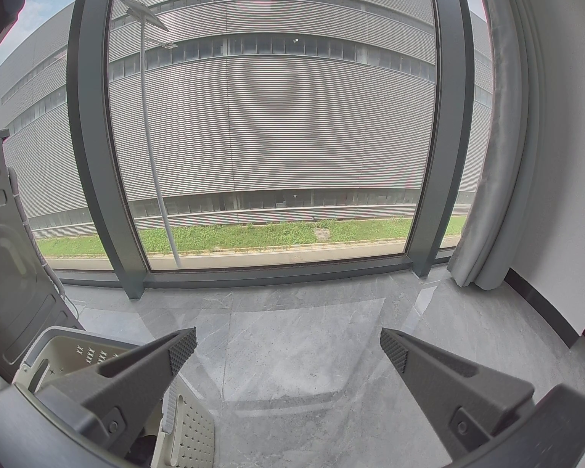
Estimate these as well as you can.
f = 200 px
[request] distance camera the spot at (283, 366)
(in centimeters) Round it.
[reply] 58 centimeters
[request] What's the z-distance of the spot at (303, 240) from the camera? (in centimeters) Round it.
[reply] 95 centimeters
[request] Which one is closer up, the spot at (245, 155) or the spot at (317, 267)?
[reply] the spot at (245, 155)
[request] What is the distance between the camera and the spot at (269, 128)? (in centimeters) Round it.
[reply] 68 centimeters
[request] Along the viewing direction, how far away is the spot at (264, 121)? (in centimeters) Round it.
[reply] 67 centimeters
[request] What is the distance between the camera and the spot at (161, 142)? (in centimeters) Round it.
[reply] 63 centimeters
